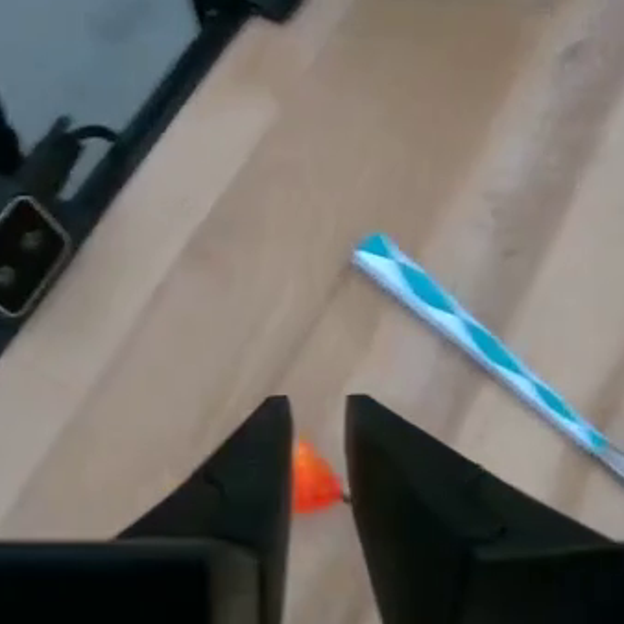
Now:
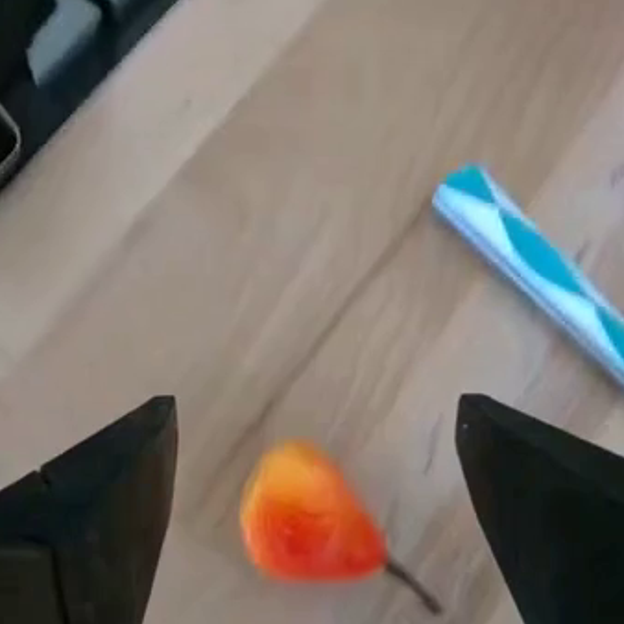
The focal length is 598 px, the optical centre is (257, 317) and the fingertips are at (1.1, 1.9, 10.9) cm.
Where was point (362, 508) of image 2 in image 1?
[324, 463]
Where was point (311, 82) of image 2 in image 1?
[266, 180]
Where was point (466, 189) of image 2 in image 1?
[373, 251]
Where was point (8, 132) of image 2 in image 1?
[60, 241]
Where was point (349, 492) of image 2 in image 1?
[313, 453]
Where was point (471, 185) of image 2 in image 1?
[376, 248]
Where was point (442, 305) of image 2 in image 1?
[366, 330]
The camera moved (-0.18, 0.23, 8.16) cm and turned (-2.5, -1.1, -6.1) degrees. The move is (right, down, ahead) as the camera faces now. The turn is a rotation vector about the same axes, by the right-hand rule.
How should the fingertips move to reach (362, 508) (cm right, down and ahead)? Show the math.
In image 1: (324, 463)
Lens distortion: small
With the camera's turn undone = (324, 463) rotated by (2.5, 1.1, 6.1) degrees = (321, 443)
Disparity in y = 443 − 508 = -65 px
Pixels from centre = 443 − 317 = 126 px
Depth = (focal length × move down − pixels from centre × move ahead) / disparity = (598 × 0.23 − 126 × 8.16) / (-65) = (137.54 − 1028.16) / (-65) = -890.62 / (-65) = 13.7 cm
Right of the camera = (x − centre x) × depth / focal length = (362 − 257) × 13.7 / 598 = 2.4 cm
Down from the camera = (y − centre y) × depth / focal length = (508 − 317) × 13.7 / 598 = 4.4 cm
From the fingertips = (right, down, depth) − fingertips = (2.4, 4.4, 13.7) − (1.1, 1.9, 10.9) = (1.3, 2.5, 2.8) cm
Between the fingers? no
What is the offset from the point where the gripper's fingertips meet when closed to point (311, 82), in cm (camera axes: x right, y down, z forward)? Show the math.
In image 1: (266, 180)
Lens distortion: small
With the camera's turn undone = (266, 180) rotated by (2.5, 1.1, 6.1) degrees = (294, 155)
Disparity in y = 155 − 82 = 73 px
Pixels from centre = 155 − 317 = -162 px
Depth = (focal length × move down − pixels from centre × move ahead) / disparity = (598 × 0.23 − (-162) × 8.16) / 73 = (137.54 − (-1321.92)) / 73 = 1459.46 / 73 = 20.0 cm
Right of the camera = (x − centre x) × depth / focal length = (311 − 257) × 20.0 / 598 = 1.8 cm
Down from the camera = (y − centre y) × depth / focal length = (82 − 317) × 20.0 / 598 = -7.9 cm
From the fingertips = (right, down, depth) − fingertips = (1.8, -7.9, 20.0) − (1.1, 1.9, 10.9) = (0.7, -9.8, 9.1) cm
Between the fingers? no
